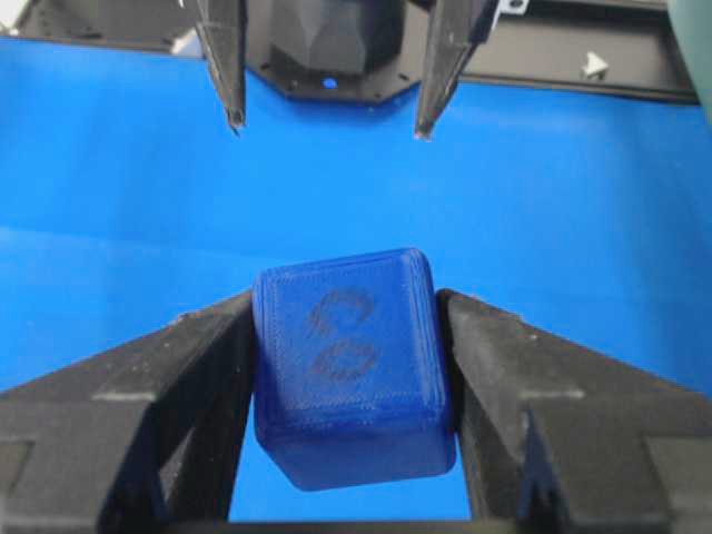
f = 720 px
Next: depth of point 177,337 minus depth of point 668,491. Measure in cm. Round it.
Answer: 4
depth of point 45,261
Measure in cm. Round it.
Answer: 52
which one is more distant point 22,422 or point 466,347
Answer: point 466,347
Which is nearer to the camera, would you say: point 577,465 or point 172,340?
Answer: point 577,465
